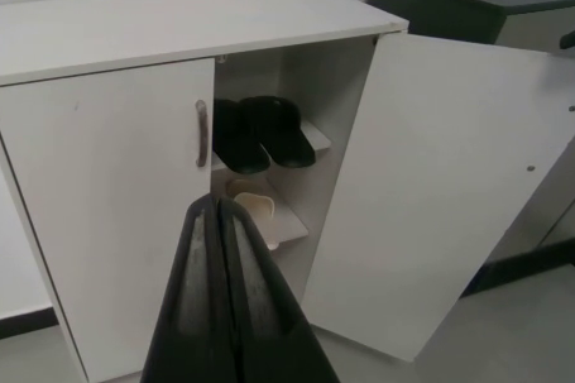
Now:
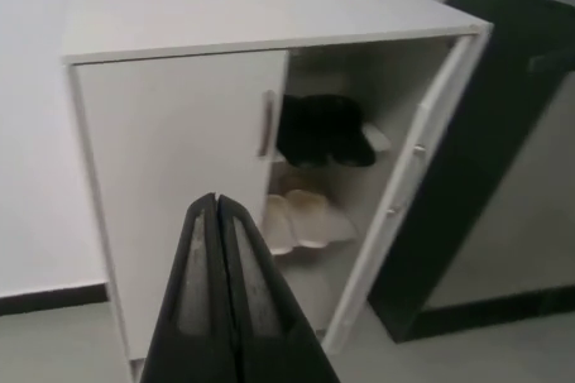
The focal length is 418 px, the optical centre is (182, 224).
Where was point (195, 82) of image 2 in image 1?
[121, 97]
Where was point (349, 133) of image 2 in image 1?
[289, 134]
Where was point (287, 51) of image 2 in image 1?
[214, 59]
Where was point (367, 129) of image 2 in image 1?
[306, 129]
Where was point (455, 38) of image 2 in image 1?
[378, 36]
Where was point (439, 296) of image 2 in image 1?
hidden
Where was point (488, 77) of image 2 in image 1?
hidden
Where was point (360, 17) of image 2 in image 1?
[285, 19]
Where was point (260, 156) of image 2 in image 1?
[200, 166]
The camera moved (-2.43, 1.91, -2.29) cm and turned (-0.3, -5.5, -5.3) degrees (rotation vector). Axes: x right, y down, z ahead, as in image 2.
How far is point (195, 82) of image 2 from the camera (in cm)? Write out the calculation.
In image 1: (121, 97)
Lens distortion: small
Corrected for the turn = (121, 97) rotated by (0.3, 5.5, 5.3) degrees = (173, 92)
Disparity in x = 173 - 195 = -22 px
Pixels from centre = 173 - 182 = -9 px
Depth = (focal length * move right - pixels from centre * move ahead) / disparity = (418 * (-2.43) - (-9) * (-2.29)) / (-22) = (-1015.74 - 20.61) / (-22) = -1036.35 / (-22) = 47.1 cm
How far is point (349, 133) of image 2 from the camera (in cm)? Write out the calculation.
In image 1: (289, 134)
Lens distortion: small
Corrected for the turn = (289, 134) rotated by (0.3, 5.5, 5.3) degrees = (341, 141)
Disparity in x = 341 - 349 = -8 px, too small to triangulate
Depth by eye ≈ 70.1 cm
